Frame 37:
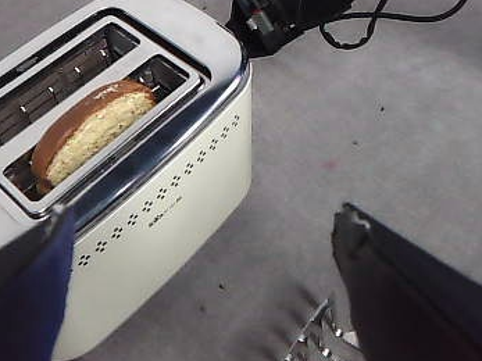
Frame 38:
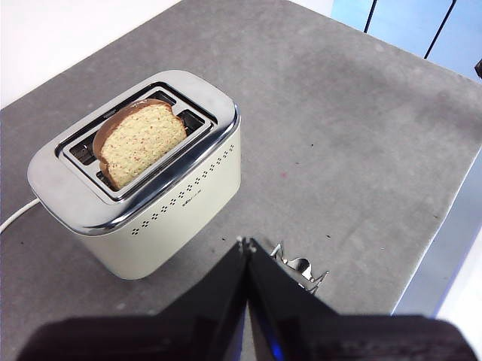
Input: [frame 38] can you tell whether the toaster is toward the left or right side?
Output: left
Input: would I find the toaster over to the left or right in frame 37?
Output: left
